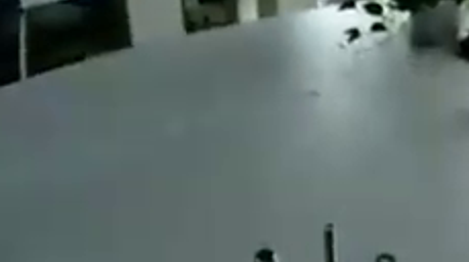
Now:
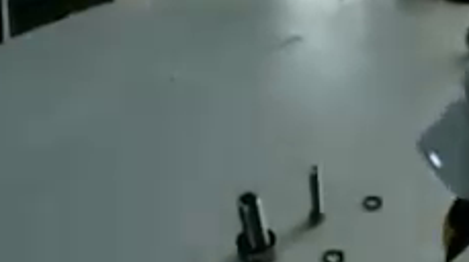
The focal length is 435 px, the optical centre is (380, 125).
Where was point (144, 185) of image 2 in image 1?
[160, 233]
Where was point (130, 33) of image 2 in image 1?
[148, 81]
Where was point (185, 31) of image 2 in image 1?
[202, 82]
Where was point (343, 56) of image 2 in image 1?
[358, 112]
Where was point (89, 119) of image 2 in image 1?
[106, 164]
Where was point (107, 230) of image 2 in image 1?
out of view
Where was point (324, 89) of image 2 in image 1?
[340, 145]
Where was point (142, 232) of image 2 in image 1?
out of view
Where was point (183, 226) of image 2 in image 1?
out of view
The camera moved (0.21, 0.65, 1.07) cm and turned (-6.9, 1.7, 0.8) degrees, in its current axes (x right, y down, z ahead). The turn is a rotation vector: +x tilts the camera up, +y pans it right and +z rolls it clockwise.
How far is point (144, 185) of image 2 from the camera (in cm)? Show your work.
Match in image 1: (160, 233)
Lens distortion: too large to triangulate
Depth ~ 41.8 cm
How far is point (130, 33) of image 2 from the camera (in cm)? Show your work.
Match in image 1: (148, 81)
Lens distortion: too large to triangulate
Depth ~ 78.6 cm
